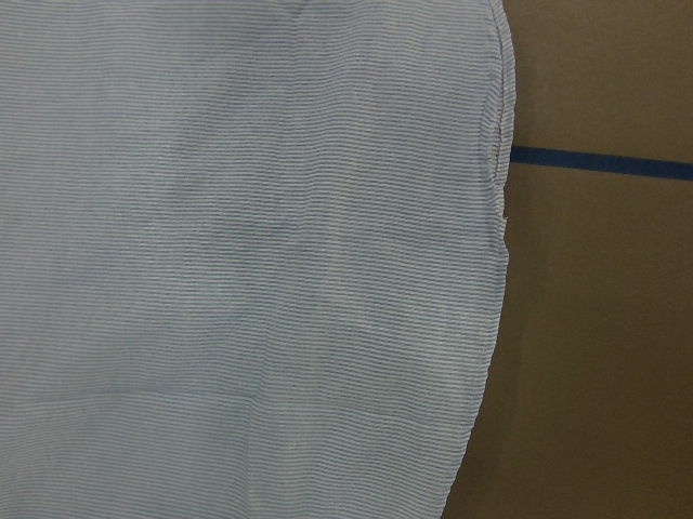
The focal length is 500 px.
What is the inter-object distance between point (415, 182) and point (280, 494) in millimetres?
200

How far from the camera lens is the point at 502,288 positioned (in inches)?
11.27

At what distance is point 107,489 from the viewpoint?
0.305 metres

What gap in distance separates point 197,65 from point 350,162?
0.378ft

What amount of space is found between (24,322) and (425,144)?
0.888 feet

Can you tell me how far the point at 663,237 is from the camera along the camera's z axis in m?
0.287

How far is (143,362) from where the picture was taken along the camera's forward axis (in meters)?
0.305

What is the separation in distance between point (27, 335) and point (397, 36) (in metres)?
0.292

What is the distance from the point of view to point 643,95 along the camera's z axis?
289 mm

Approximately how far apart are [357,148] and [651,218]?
0.174 m

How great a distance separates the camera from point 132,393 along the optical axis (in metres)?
0.307

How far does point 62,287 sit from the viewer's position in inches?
12.29

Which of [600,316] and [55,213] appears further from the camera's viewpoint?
[55,213]

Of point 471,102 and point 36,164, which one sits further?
point 36,164

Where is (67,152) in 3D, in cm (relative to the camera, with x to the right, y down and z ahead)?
(-17.7, -6.7, 31.6)

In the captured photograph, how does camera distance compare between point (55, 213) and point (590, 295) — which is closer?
point (590, 295)

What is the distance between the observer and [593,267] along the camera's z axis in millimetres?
291

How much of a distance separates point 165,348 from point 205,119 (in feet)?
0.468

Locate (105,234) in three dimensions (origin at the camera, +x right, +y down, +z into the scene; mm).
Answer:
(-150, -15, 310)

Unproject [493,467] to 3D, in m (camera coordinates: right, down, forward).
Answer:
(0.086, 0.124, 0.295)

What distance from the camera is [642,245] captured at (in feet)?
0.946
